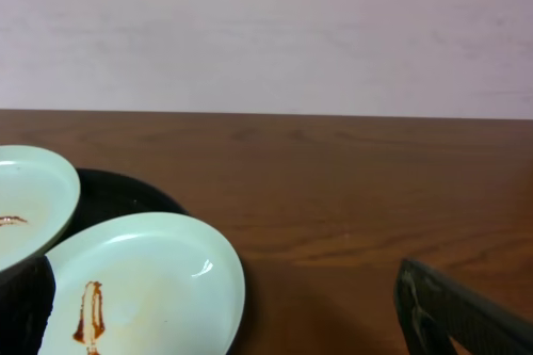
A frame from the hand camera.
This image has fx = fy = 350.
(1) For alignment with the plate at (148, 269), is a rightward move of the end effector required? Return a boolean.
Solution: False
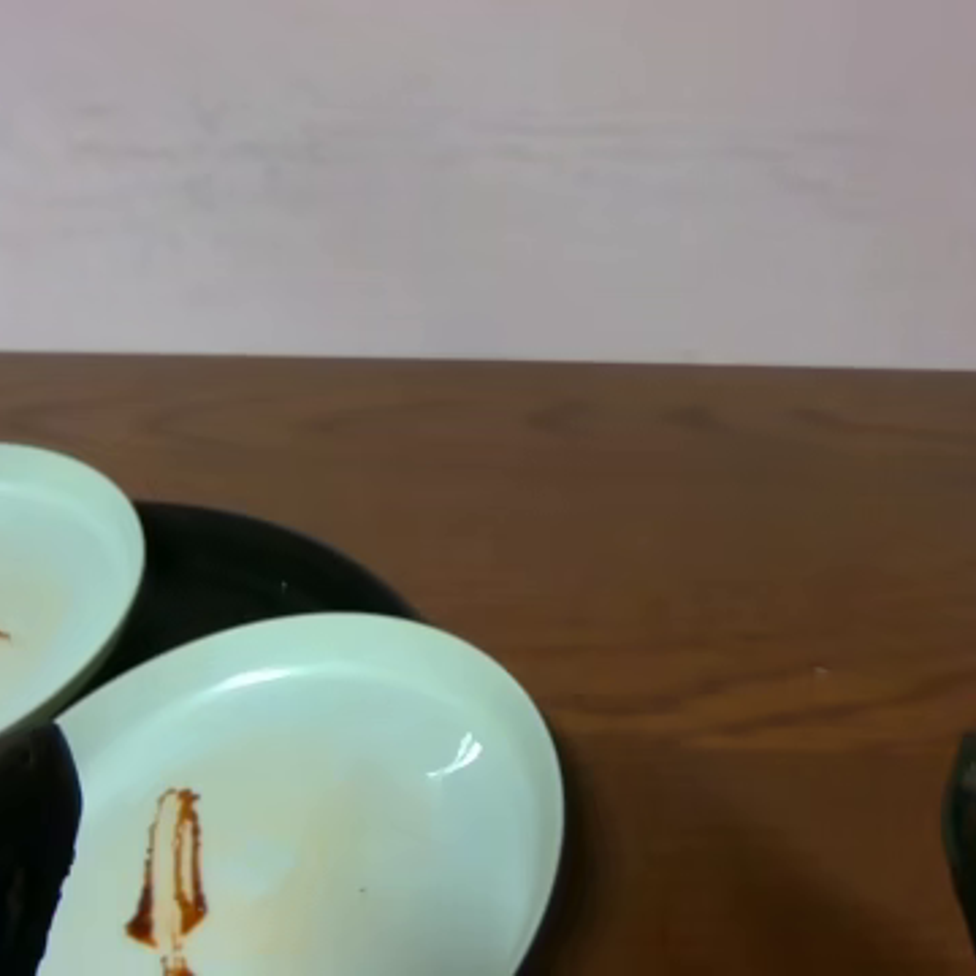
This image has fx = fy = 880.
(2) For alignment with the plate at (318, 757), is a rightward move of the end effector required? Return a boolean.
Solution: False
